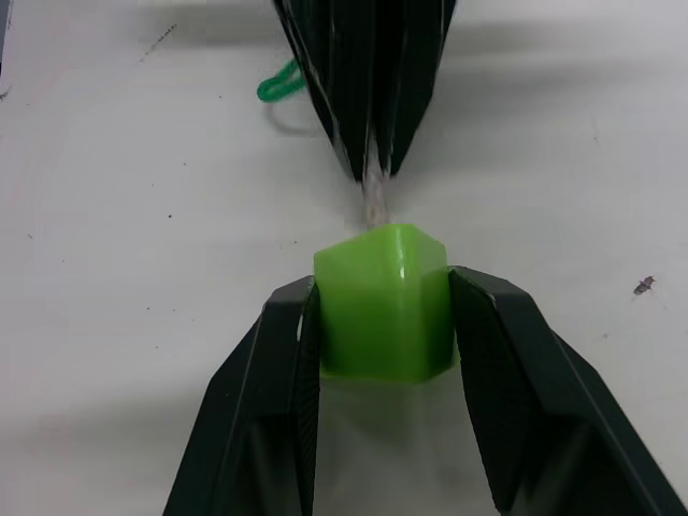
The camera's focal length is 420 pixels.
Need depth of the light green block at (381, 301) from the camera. about 8 cm
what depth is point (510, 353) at about 6 cm
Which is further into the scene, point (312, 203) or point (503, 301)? point (312, 203)
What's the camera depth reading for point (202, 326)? about 10 cm
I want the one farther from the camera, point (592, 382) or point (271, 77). point (271, 77)
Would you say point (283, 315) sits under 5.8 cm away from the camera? no
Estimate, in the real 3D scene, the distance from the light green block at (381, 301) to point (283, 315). about 2 cm
